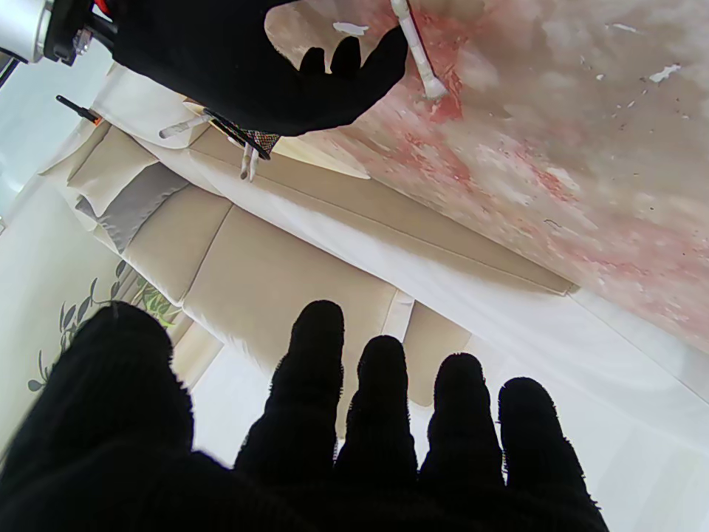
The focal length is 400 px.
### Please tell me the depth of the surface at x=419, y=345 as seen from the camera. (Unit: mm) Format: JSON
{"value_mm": 562}

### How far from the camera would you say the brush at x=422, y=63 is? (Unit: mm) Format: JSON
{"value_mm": 269}

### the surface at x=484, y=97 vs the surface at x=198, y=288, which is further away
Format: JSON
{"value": "surface at x=198, y=288"}

